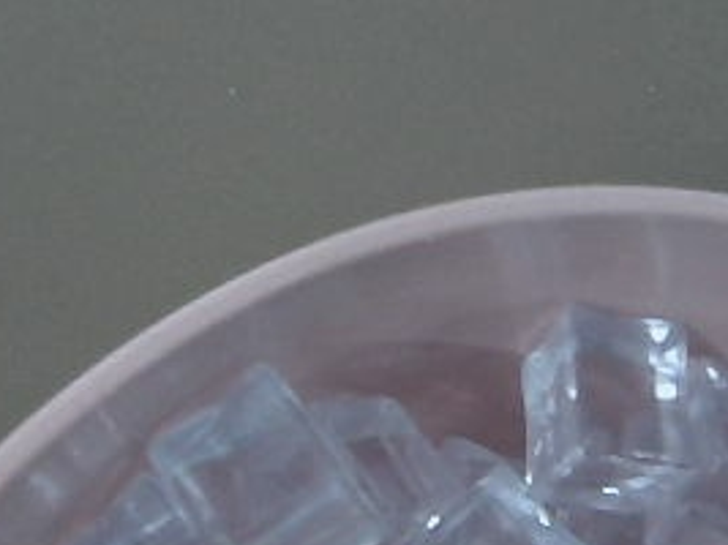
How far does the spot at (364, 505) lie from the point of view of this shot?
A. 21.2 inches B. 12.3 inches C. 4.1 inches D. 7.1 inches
D
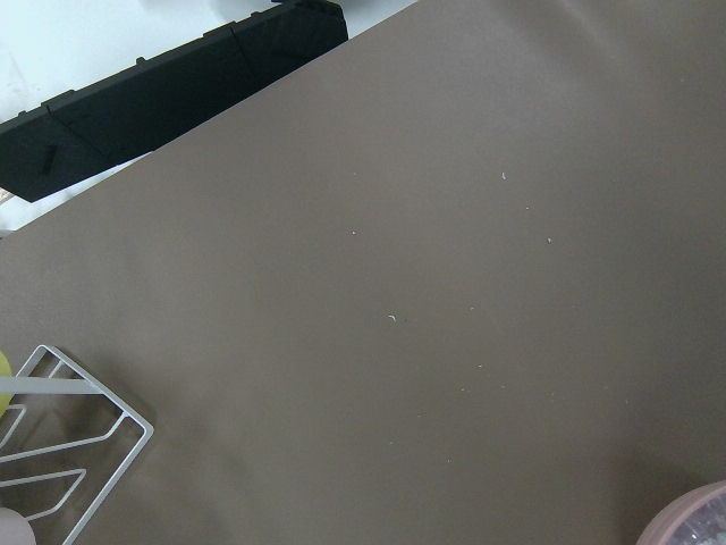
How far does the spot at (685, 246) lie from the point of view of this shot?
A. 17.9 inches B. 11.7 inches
A
